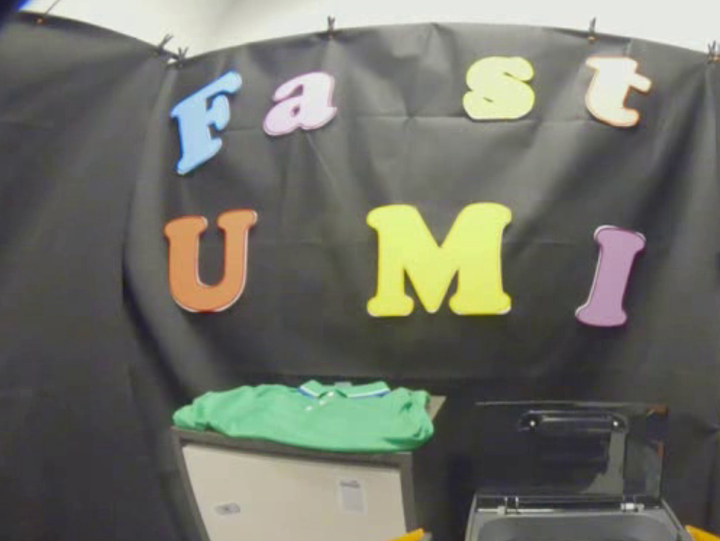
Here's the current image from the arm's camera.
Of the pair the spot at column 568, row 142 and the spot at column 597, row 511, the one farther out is the spot at column 568, row 142.
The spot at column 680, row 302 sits 1.007 m from the camera.
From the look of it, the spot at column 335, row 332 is 1.233 m from the camera.
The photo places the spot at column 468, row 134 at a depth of 1.189 m.
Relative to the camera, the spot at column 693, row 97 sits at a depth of 1.022 m.
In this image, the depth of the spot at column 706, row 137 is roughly 0.999 m.
